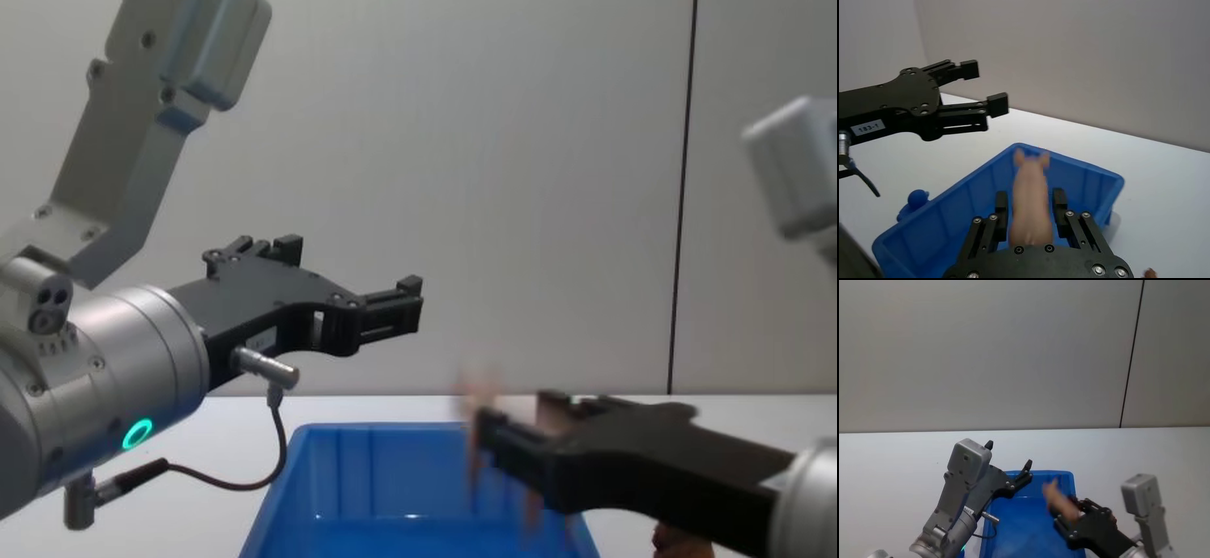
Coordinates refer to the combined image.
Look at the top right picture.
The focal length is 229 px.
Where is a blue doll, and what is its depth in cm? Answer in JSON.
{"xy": [917, 199], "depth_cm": 32.4}
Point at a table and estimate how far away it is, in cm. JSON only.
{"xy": [1163, 174], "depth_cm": 40.1}
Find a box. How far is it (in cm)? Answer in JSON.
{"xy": [1094, 180], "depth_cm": 31.4}
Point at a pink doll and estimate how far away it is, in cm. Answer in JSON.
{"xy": [1030, 185], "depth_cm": 15.2}
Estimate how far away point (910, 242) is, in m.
0.249
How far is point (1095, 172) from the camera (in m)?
0.308
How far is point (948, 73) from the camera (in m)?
0.239
